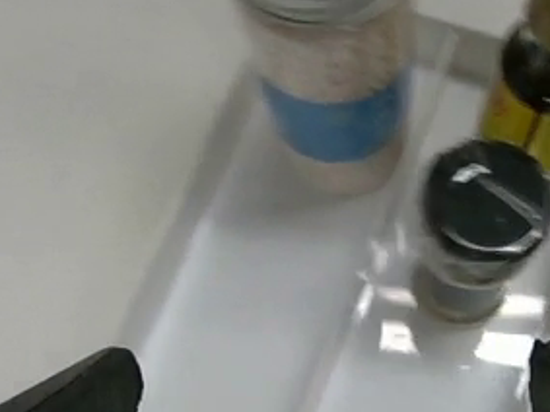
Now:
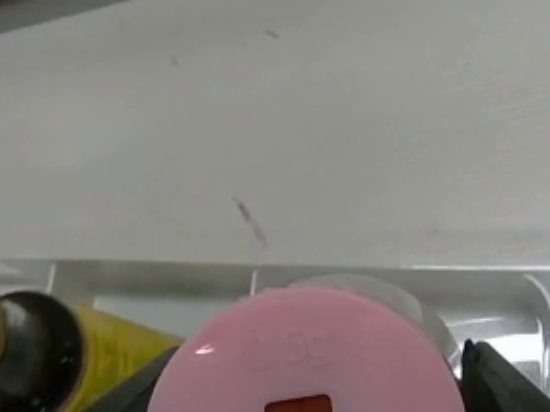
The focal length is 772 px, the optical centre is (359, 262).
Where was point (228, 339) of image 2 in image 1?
moved
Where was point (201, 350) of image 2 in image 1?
moved
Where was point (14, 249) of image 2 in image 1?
hidden
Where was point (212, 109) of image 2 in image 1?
out of view
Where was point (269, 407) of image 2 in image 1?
out of view
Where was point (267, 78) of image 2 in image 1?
out of view
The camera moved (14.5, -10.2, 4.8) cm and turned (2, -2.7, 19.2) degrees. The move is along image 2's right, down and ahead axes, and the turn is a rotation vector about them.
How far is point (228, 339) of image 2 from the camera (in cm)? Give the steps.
In image 1: it moved, so can't triangulate
Depth ≈ 11.0 cm
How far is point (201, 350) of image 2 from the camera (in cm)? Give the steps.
In image 1: it moved, so can't triangulate
Depth ≈ 11.0 cm
